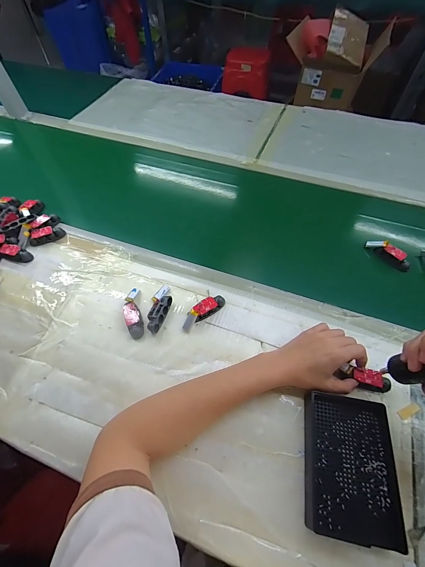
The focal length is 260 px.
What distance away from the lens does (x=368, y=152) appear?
685 mm

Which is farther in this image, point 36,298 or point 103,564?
point 36,298

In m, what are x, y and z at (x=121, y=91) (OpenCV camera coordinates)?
(-0.295, -0.623, 0.853)

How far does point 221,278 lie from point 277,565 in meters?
0.356

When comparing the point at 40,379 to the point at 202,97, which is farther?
the point at 202,97

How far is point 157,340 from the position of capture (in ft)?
1.312

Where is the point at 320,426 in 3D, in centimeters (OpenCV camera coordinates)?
(13.2, 17.4, 32.0)

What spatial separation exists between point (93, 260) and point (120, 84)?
0.746 metres

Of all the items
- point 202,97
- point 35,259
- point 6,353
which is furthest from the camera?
point 202,97

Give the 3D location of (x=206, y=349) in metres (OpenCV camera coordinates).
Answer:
(-0.009, 0.098, 0.390)

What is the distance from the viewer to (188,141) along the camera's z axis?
2.310 ft

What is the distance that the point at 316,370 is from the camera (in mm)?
330

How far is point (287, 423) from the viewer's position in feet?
1.103

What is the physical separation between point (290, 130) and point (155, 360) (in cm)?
70.4

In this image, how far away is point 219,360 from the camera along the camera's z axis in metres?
0.380

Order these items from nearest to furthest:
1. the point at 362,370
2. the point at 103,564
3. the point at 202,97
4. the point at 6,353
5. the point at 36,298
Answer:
the point at 103,564 < the point at 362,370 < the point at 6,353 < the point at 36,298 < the point at 202,97

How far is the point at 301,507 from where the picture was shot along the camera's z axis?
290 mm

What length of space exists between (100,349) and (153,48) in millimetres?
2580

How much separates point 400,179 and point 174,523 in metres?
0.765

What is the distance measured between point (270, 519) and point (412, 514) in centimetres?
15.2

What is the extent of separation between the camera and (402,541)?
25.7 cm

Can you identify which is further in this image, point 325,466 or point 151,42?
point 151,42

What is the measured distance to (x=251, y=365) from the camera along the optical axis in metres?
0.342
